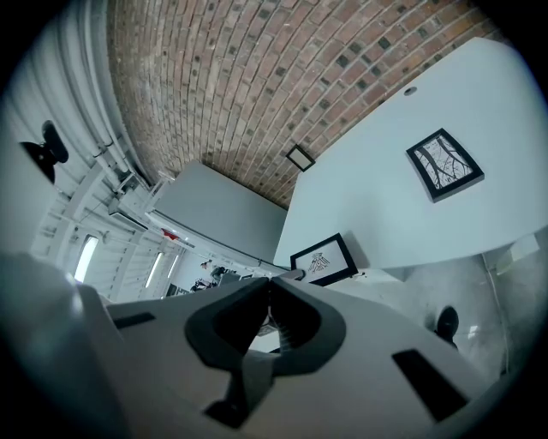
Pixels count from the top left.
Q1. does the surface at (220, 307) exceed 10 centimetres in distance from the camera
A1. no

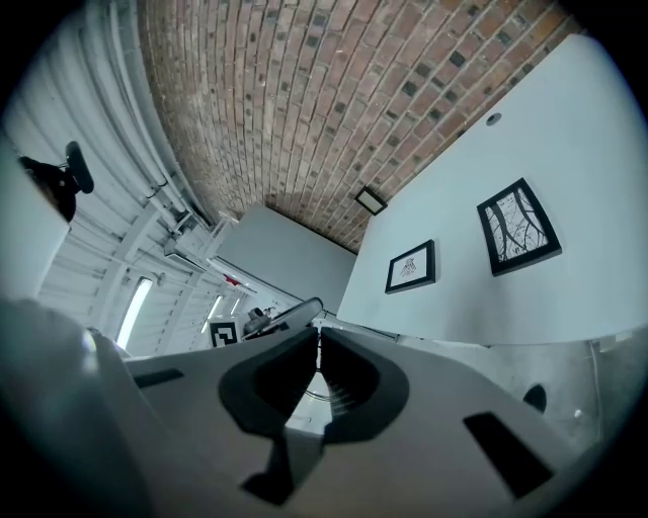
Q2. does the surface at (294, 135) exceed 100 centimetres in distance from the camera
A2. no

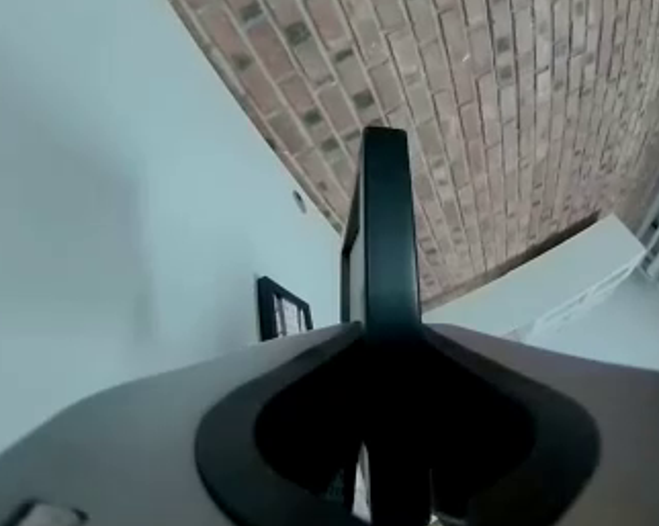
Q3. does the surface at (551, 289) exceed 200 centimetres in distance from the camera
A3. no

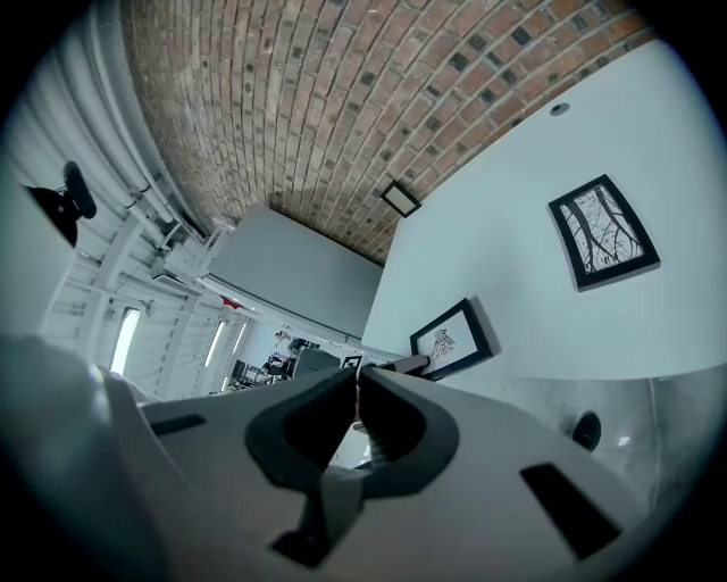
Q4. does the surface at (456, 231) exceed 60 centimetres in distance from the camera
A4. no

